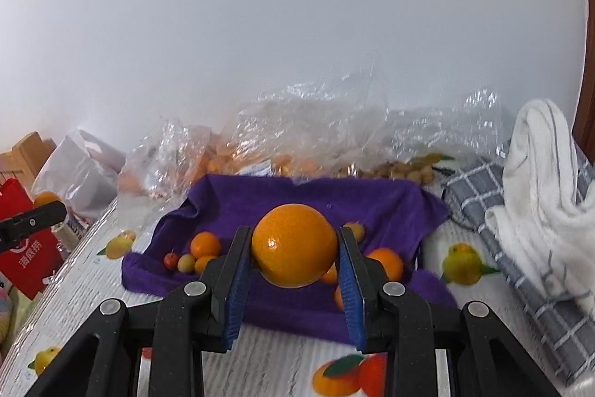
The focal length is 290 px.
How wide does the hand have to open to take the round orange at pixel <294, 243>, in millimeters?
32
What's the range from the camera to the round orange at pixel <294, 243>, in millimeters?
101
